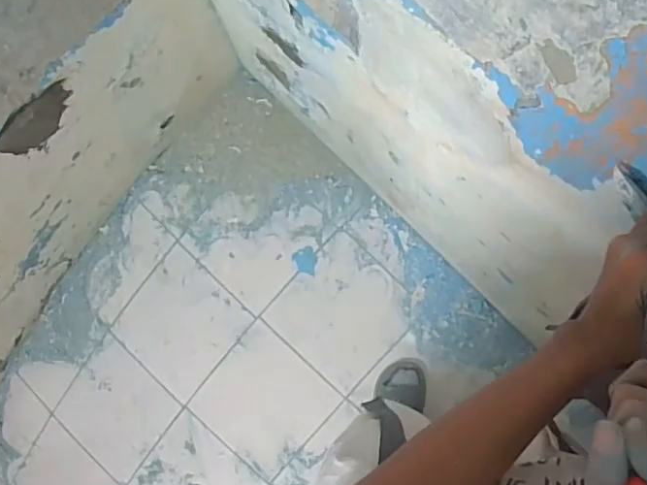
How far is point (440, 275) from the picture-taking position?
145.3 cm

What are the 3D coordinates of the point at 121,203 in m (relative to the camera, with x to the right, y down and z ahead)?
(-0.545, -0.127, 1.541)

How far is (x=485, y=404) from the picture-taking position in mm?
368

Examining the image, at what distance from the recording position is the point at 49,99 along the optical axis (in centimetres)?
103.1

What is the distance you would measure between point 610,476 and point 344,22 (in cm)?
63.3

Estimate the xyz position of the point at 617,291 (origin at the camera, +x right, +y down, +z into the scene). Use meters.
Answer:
(0.203, 0.029, 0.380)

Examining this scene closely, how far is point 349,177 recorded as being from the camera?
1.509m

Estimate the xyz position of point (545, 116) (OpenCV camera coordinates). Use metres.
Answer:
(0.192, -0.120, 0.510)

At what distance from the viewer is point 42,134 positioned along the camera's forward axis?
1.079m

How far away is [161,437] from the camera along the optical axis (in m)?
1.472

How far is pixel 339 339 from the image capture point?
1.463 meters

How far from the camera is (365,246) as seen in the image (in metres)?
1.486

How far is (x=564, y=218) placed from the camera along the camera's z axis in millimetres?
650
